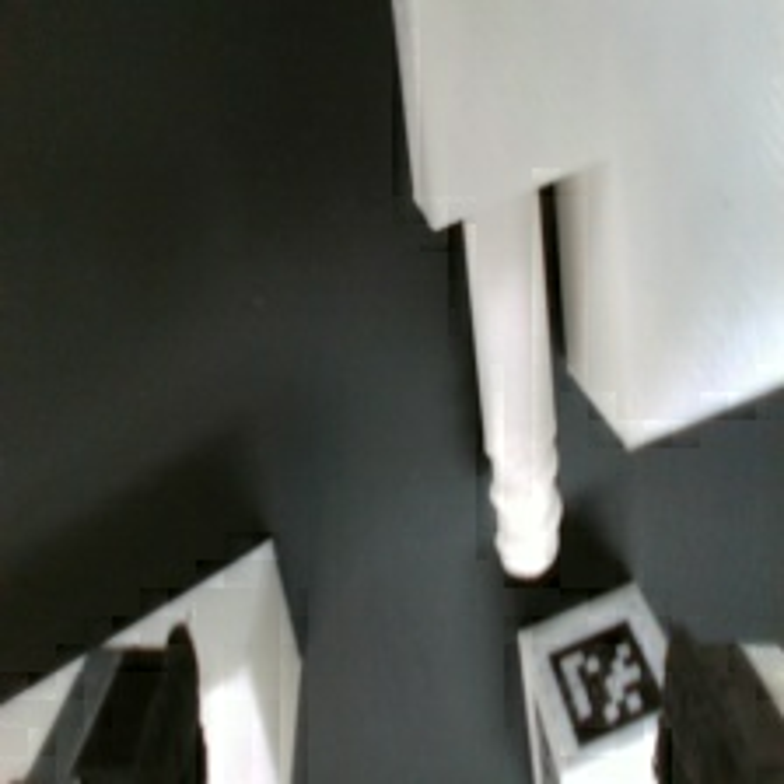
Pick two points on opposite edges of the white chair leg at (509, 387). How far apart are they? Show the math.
Real size: about 1.4 cm
Endpoints: (481, 390), (551, 385)
Apparent size = sqrt((551 - 481)^2 + (390 - 385)^2) = 70 px
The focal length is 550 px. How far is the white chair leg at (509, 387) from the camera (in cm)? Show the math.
Depth = focal length * real size / apparent size = 550 * 1.4 / 70 = 11.0 cm
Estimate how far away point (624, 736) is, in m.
0.116
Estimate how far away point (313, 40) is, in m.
0.116
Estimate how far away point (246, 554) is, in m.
0.132
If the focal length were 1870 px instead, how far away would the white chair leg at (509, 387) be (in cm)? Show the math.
Depth = focal length * real size / apparent size = 1870 * 1.4 / 70 = 37.4 cm
